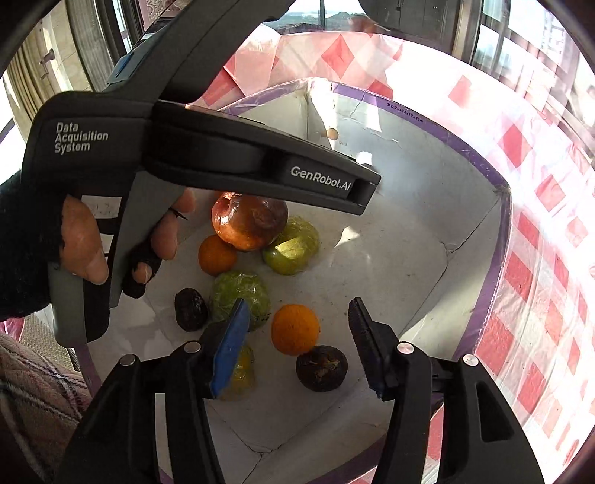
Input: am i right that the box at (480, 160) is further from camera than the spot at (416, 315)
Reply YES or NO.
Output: NO
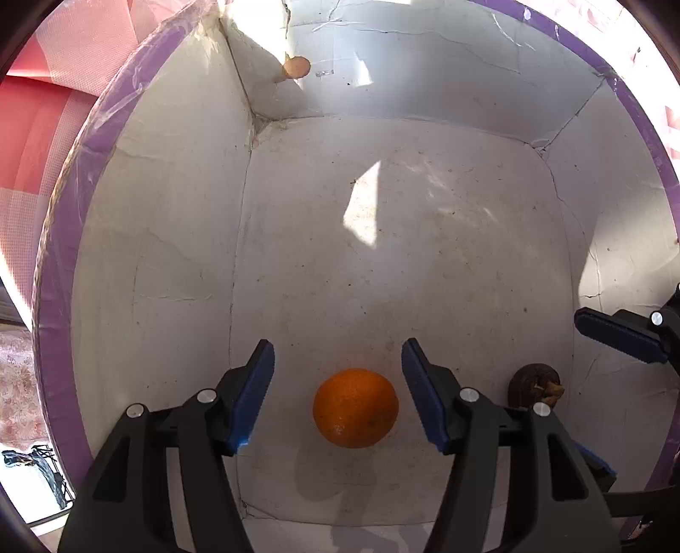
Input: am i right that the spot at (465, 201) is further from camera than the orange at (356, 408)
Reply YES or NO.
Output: YES
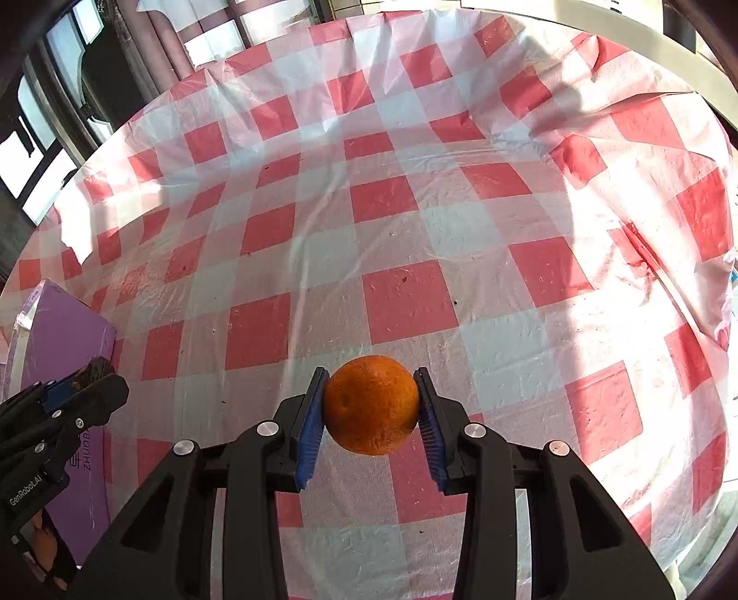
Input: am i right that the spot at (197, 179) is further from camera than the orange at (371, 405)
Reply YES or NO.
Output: YES
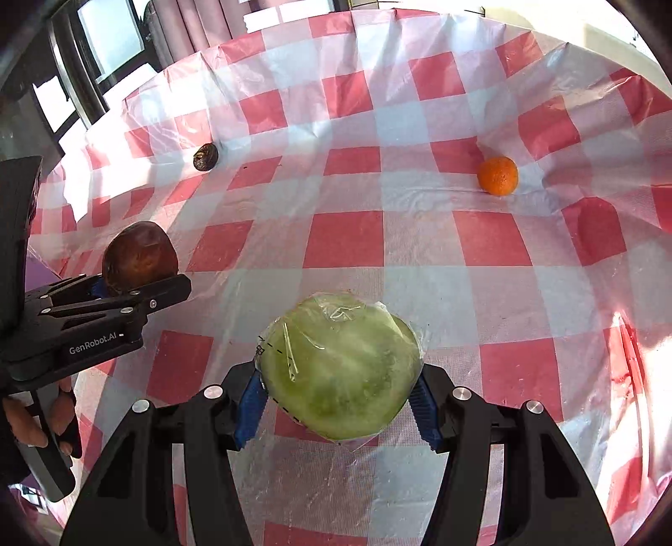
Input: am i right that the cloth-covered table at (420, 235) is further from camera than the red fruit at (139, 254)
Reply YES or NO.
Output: YES
